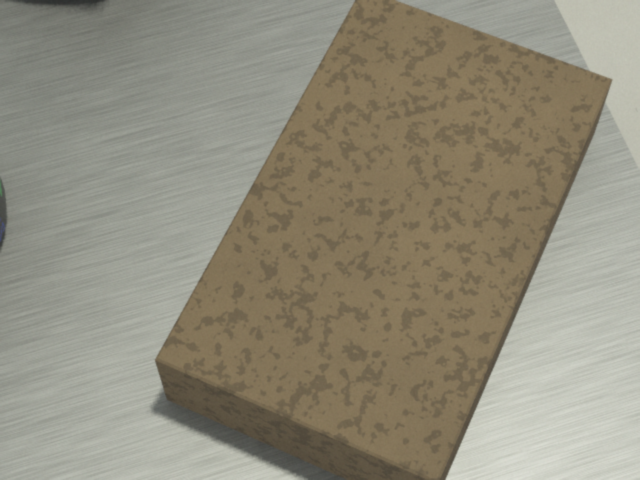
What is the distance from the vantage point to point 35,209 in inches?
18.91

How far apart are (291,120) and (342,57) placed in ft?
0.104

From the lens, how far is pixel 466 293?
0.423 meters

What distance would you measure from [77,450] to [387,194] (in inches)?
5.25

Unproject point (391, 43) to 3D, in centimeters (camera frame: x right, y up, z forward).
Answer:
(2.5, 7.0, 46.8)

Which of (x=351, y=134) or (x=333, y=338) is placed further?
(x=351, y=134)

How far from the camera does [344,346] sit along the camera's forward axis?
415mm

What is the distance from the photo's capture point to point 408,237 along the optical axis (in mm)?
433

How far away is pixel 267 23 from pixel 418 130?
3.85 inches

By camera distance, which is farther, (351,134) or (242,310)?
(351,134)

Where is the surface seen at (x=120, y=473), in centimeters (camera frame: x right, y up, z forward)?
(-6.6, -7.7, 43.5)

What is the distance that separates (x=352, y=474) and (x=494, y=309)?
7.0 cm

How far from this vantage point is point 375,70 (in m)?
0.463

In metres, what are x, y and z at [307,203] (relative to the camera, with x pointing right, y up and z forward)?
(-0.004, 0.012, 0.439)

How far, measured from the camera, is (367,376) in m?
0.411

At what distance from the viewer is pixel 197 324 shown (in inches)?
16.49

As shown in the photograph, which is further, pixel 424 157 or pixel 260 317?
pixel 424 157

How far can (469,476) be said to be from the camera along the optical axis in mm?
434

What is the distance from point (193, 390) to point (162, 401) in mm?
27

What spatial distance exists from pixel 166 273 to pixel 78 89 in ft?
0.284

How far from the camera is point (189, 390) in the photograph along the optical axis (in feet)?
1.396
